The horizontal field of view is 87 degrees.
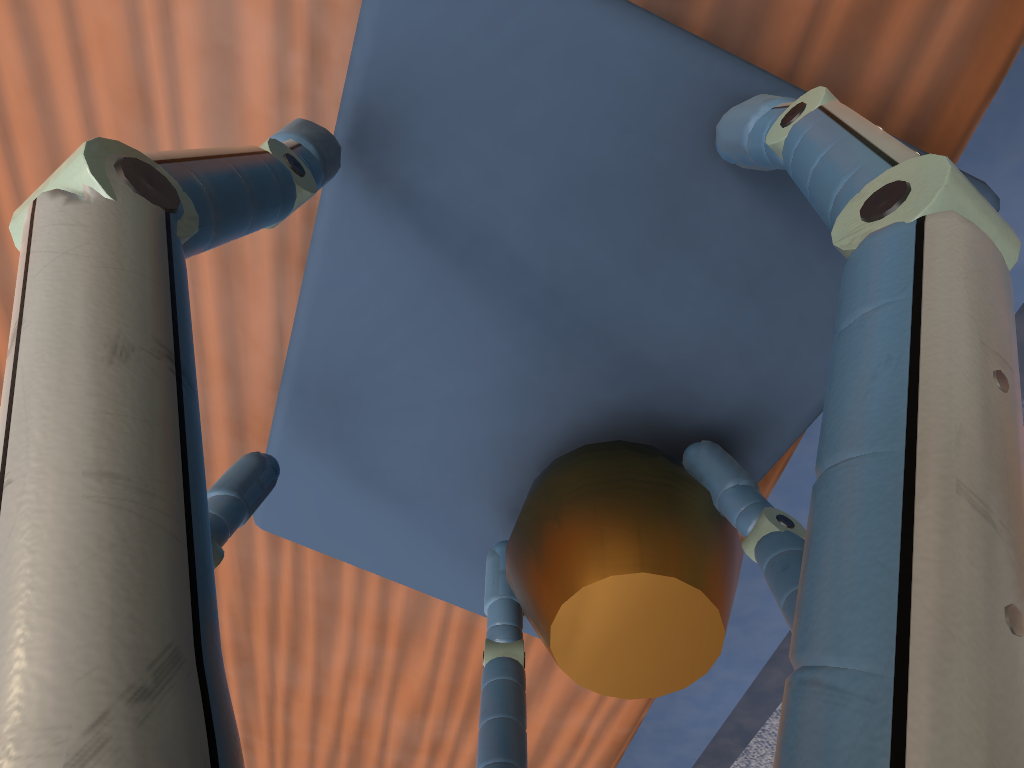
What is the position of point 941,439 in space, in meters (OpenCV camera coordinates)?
(0.034, 0.004, 0.043)

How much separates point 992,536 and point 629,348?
0.138m

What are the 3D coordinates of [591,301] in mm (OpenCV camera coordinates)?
(25, -26, 170)

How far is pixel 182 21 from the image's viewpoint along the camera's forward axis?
0.558 ft

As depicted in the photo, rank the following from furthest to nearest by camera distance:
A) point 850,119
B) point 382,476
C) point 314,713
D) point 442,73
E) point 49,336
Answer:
1. point 314,713
2. point 382,476
3. point 442,73
4. point 850,119
5. point 49,336

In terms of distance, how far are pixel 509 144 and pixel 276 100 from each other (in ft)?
0.280

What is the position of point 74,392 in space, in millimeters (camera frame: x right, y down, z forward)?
(-36, 1, 45)

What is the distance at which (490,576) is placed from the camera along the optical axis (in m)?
0.193

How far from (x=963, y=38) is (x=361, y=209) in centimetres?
17.3

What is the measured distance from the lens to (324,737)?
0.386 m

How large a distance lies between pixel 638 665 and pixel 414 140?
16.5cm

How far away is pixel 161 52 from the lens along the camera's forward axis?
17.5cm

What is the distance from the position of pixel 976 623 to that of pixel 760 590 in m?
0.897

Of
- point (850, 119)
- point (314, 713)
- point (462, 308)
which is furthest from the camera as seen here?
point (314, 713)

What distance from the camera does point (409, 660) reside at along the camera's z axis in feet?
1.067

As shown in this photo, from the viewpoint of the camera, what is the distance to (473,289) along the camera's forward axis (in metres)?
0.173

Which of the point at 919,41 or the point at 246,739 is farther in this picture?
the point at 246,739

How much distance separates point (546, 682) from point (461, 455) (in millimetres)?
187

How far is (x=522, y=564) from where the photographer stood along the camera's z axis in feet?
0.568

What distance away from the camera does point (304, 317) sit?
18.8 centimetres

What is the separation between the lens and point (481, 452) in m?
0.206

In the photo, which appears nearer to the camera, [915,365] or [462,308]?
[915,365]
